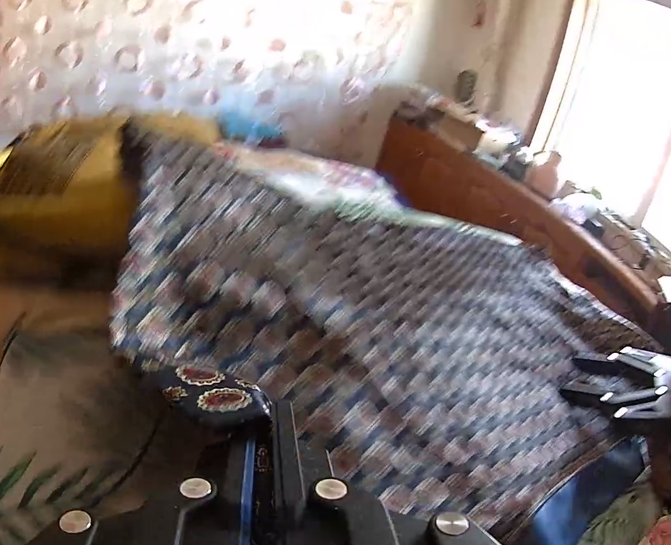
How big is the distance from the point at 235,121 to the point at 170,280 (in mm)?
1980

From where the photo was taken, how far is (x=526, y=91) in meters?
1.908

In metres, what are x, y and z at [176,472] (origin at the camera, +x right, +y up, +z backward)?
(-0.065, -0.083, -0.137)

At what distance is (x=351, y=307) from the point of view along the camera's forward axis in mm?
269

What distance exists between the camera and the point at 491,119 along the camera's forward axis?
2119 mm

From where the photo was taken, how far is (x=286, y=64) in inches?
76.15

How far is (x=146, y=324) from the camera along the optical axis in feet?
0.518

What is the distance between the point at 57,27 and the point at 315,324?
2091 millimetres

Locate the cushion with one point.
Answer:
(54, 198)

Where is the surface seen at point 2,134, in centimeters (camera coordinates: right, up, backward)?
(-168.2, 81.4, -139.5)

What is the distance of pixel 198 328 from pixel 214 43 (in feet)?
6.658

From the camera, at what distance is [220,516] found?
0.209 feet

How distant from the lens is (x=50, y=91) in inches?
56.26

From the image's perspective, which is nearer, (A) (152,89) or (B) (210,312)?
(B) (210,312)

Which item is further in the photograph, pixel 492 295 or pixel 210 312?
pixel 492 295

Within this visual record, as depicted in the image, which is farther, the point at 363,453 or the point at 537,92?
the point at 537,92

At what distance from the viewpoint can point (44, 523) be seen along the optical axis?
9.6 cm

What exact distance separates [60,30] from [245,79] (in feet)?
3.391
